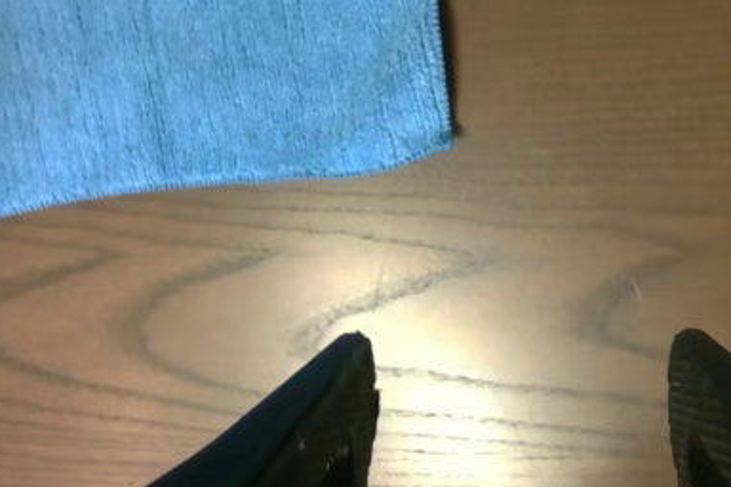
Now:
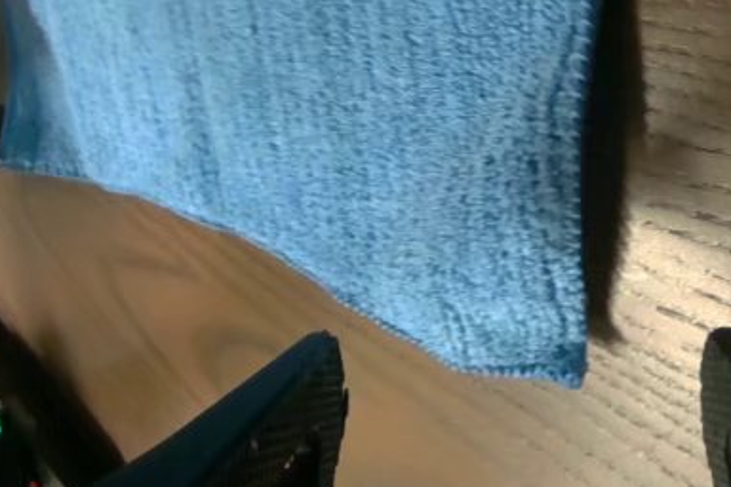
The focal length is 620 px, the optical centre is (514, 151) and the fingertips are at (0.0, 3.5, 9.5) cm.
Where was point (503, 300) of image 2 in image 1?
[413, 115]
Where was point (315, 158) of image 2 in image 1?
[272, 100]
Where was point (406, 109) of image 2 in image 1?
[341, 51]
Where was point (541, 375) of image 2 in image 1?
[434, 149]
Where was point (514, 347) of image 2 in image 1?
[419, 141]
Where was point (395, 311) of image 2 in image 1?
[344, 160]
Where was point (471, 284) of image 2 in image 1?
[397, 111]
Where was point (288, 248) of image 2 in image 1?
[245, 170]
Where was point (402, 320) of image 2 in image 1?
[350, 163]
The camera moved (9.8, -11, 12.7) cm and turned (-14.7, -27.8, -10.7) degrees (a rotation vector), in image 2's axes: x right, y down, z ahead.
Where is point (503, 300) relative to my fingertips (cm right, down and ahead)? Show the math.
Match in image 1: (413, 115)
Lens distortion: small
With the camera's turn undone = (413, 115) rotated by (14.7, 27.8, 10.7) degrees = (751, -49)
Shift in y = -49 - 300 = -349 px
Pixels from centre = -49 - 151 = -200 px
Depth = (focal length * move down - pixels from centre * move ahead) / shift = (620 * (-11) - (-200) * 12.7) / (-349) = (-6820 - (-2540)) / (-349) = -4280 / (-349) = 12.3 cm
Right of the camera = (x - centre x) * depth / focal length = (503 - 514) * 12.3 / 620 = -0.2 cm
Down from the camera = (y - centre y) * depth / focal length = (300 - 151) * 12.3 / 620 = 3.0 cm
From the fingertips = (right, down, depth) - fingertips = (-0.2, 3.0, 12.3) - (0.0, 3.5, 9.5) = (-0.2, -0.5, 2.8) cm
Is that point where the fingertips would close? no
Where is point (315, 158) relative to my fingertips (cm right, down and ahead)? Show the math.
Match in image 1: (272, 100)
Lens distortion: small
With the camera's turn undone = (272, 100) rotated by (14.7, 27.8, 10.7) degrees = (608, -78)
Shift in x = 608 - 315 = 293 px
Pixels from centre = 608 - 514 = 94 px
Depth = (focal length * move right - pixels from centre * move ahead) / shift = (620 * 9.8 - 94 * 12.7) / 293 = (6076 - 1193.8) / 293 = 4882.2 / 293 = 16.7 cm
Right of the camera = (x - centre x) * depth / focal length = (315 - 514) * 16.7 / 620 = -5.4 cm
Down from the camera = (y - centre y) * depth / focal length = (158 - 151) * 16.7 / 620 = 0.2 cm
From the fingertips = (right, down, depth) - fingertips = (-5.4, 0.2, 16.7) - (0.0, 3.5, 9.5) = (-5.4, -3.3, 7.2) cm
Is that point where the fingertips would close? no
